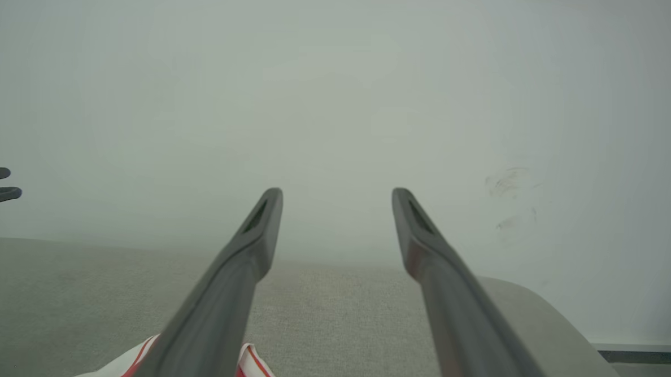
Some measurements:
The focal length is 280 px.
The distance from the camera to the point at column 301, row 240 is 64.0 centimetres.
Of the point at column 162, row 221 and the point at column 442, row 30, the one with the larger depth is the point at column 162, row 221.
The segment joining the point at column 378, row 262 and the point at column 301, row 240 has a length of 18.2 centimetres.
